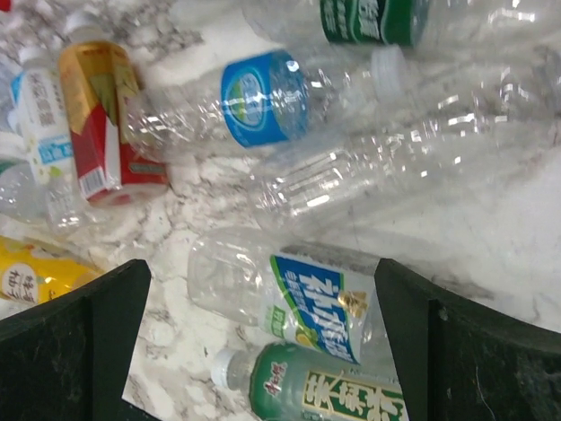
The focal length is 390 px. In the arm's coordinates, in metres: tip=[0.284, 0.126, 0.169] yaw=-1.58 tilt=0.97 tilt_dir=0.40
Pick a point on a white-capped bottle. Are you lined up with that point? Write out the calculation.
White-capped bottle: pixel (294, 289)
Going straight down, the gripper lands at: (371, 239)
Gap right in the image ≈ -0.031 m
Gap up in the image ≈ -0.028 m
Image right, in the arm's axes = (cos(yaw), sin(yaw)) = (cos(-1.58), sin(-1.58)) = (-0.009, -1.000)
Image up, in the arm's axes = (-sin(yaw), cos(yaw)) = (1.000, -0.009)
Move = gap right * image right + gap up * image up = -0.031 * (-0.009, -1.000) + (-0.028) * (1.000, -0.009) = (-0.028, 0.031) m
Target = tip + move = (0.284, 0.126) + (-0.028, 0.031) = (0.256, 0.157) m
Length of the move = sqrt((-0.028)^2 + 0.031^2) = 0.042 m
Lined up (within 0.02 m)? 0.042 >= 0.02, so no
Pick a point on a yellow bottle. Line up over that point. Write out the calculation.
Yellow bottle: pixel (9, 268)
Going straight down, the gripper lands at: (371, 239)
Gap right in the image ≈ -0.370 m
Gap up in the image ≈ -0.038 m
Image right, in the arm's axes = (cos(yaw), sin(yaw)) = (cos(-1.58), sin(-1.58)) = (-0.009, -1.000)
Image up, in the arm's axes = (-sin(yaw), cos(yaw)) = (1.000, -0.009)
Move = gap right * image right + gap up * image up = -0.370 * (-0.009, -1.000) + (-0.038) * (1.000, -0.009) = (-0.035, 0.370) m
Target = tip + move = (0.284, 0.126) + (-0.035, 0.370) = (0.249, 0.496) m
Length of the move = sqrt((-0.035)^2 + 0.370^2) = 0.372 m
Lined up before moving (within 0.02 m)? 0.372 >= 0.02, so no
